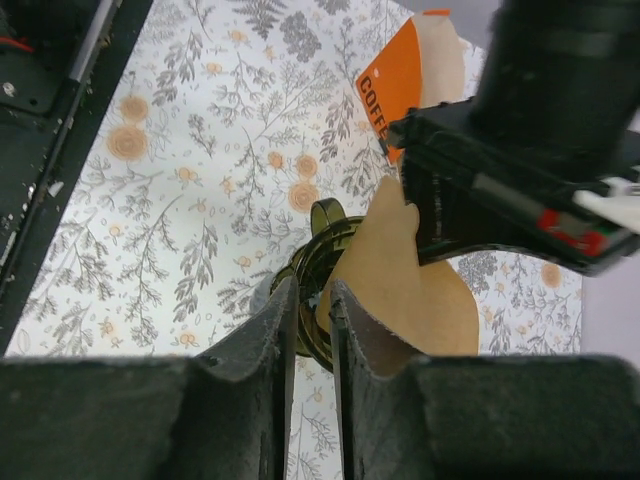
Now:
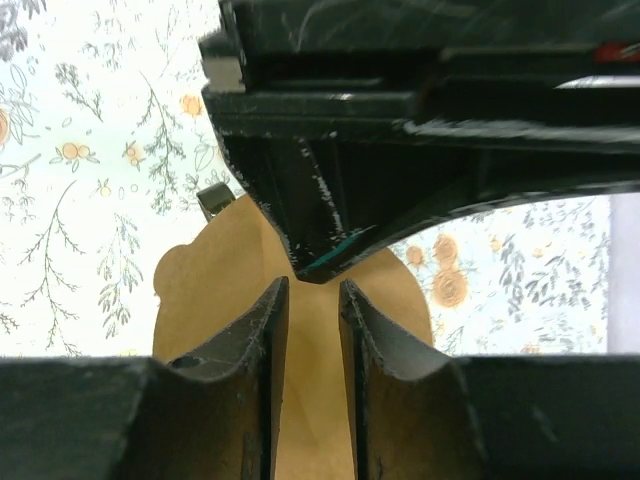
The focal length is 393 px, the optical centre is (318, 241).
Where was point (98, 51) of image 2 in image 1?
[220, 111]
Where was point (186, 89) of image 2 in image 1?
[274, 148]
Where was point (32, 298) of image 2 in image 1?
[127, 275]
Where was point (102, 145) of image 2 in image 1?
[207, 174]
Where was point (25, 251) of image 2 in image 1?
[132, 238]
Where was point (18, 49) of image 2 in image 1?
[168, 100]
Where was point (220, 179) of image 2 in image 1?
[285, 217]
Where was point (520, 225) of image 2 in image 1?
[508, 303]
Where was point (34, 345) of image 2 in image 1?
[118, 313]
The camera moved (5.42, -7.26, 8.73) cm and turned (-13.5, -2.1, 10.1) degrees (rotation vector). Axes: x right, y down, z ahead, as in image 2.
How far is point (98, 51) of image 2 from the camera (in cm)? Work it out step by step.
Same point in image 1: (220, 111)
Lens distortion: small
Corrected for the turn = (220, 111) rotated by (13.5, 2.1, -10.1) degrees = (193, 21)
Disparity in x = 193 - 98 = 95 px
Pixels from centre = 193 - 318 = -125 px
Depth = (focal length × move right - pixels from centre × move ahead) / disparity = (393 × 5.42 - (-125) × 8.73) / 95 = (2130.06 - (-1091.25)) / 95 = 3221.31 / 95 = 33.9 cm
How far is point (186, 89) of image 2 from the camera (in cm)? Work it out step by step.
Same point in image 1: (274, 148)
Lens distortion: small
Corrected for the turn = (274, 148) rotated by (13.5, 2.1, -10.1) degrees = (260, 53)
Disparity in x = 260 - 186 = 74 px
Pixels from centre = 260 - 318 = -58 px
Depth = (focal length × move right - pixels from centre × move ahead) / disparity = (393 × 5.42 - (-58) × 8.73) / 74 = (2130.06 - (-506.34)) / 74 = 2636.4 / 74 = 35.6 cm
